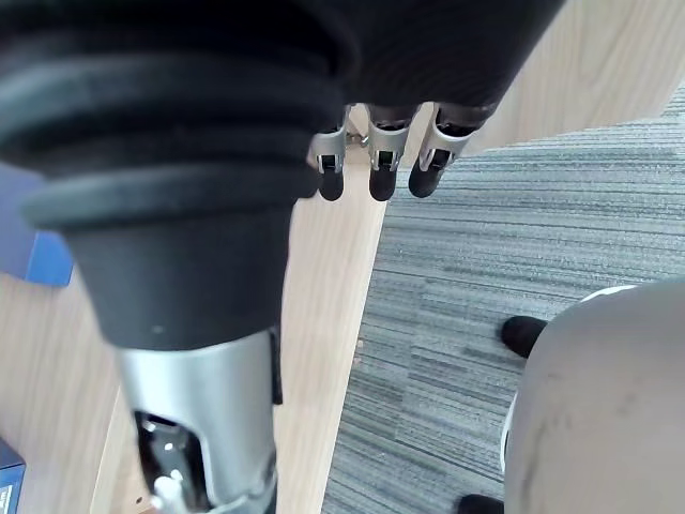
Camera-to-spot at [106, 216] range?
Depth: 4.9 cm.
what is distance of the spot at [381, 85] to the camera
I'd say 6.9 cm.
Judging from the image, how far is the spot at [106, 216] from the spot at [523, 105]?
That's roughly 57.5 cm.
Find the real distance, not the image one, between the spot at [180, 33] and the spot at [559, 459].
About 12.9 cm apart.
